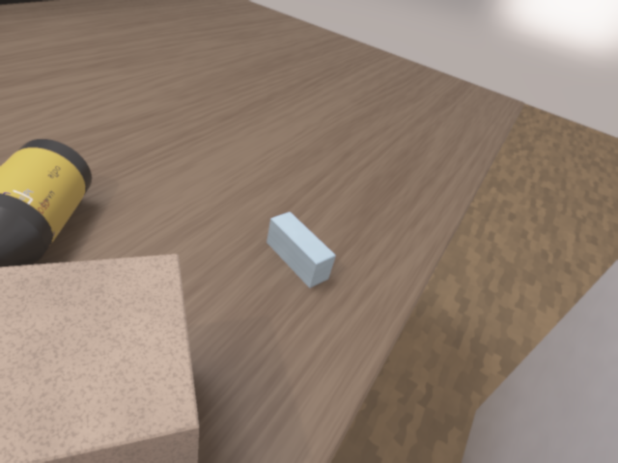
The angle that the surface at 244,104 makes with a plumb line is 90°.
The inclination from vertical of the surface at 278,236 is 0°.
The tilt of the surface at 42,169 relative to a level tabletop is 23°.
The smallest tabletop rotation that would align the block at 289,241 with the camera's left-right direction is 51°.
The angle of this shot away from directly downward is 51°.
